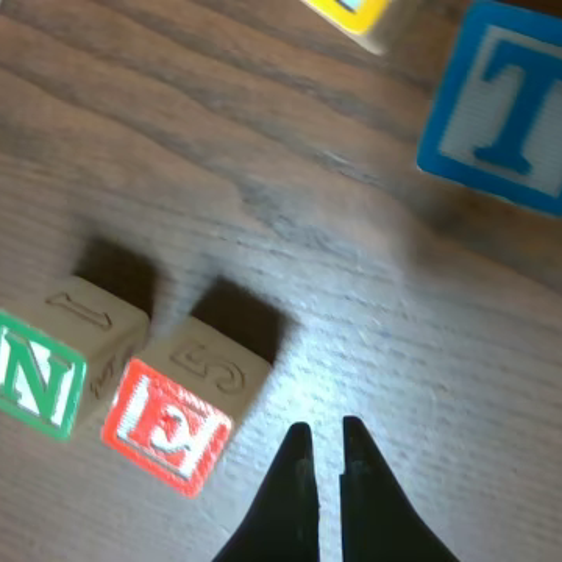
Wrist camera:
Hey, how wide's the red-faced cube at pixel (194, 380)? About 0.030 metres
